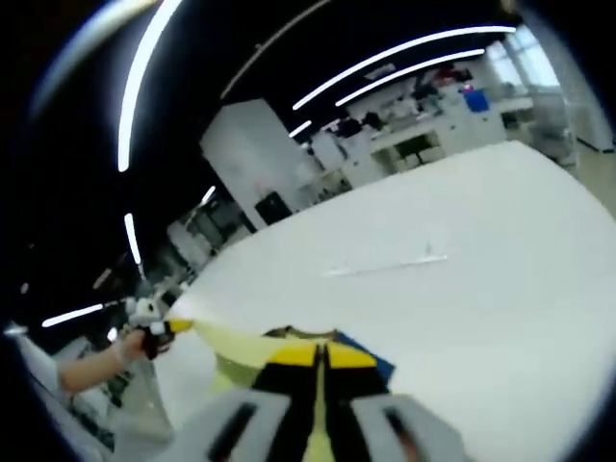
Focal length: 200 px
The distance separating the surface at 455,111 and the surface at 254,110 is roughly 2.87 m.
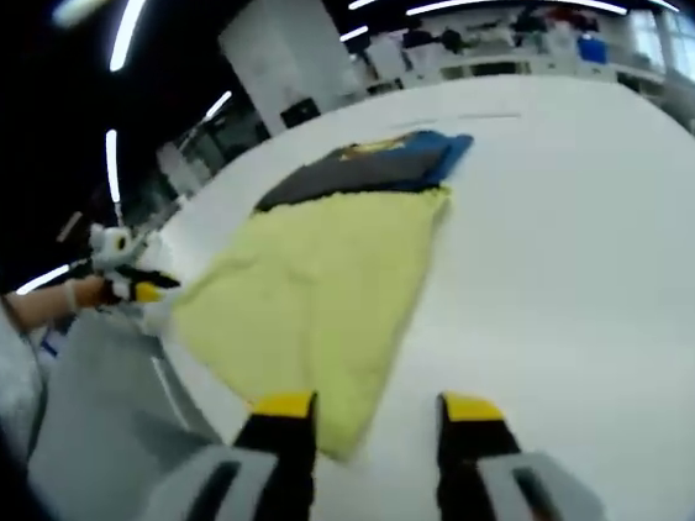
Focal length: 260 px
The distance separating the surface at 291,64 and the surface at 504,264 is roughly 3.06 m.
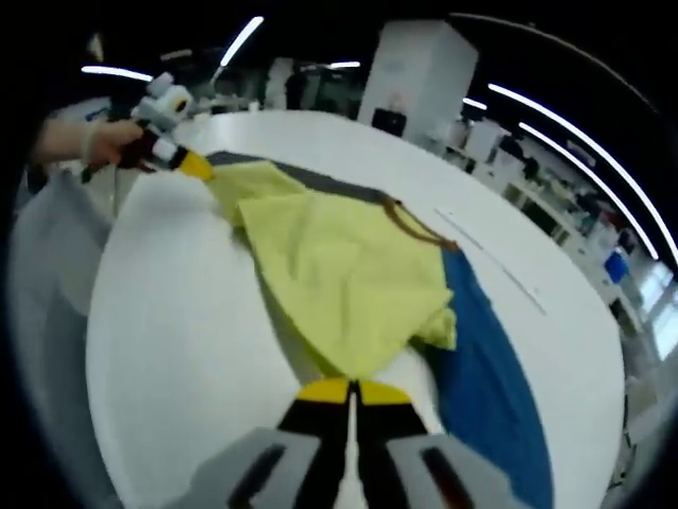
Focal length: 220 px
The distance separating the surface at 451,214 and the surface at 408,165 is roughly 0.31 m.
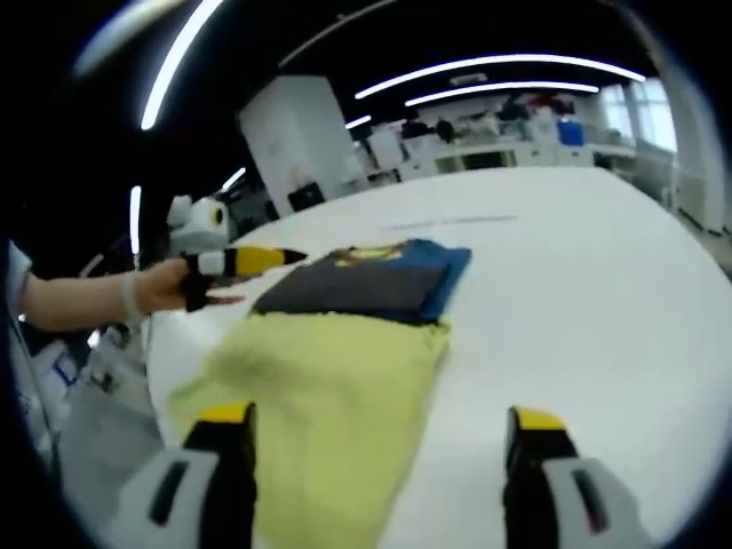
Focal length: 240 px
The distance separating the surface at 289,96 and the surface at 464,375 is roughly 3.31 m.
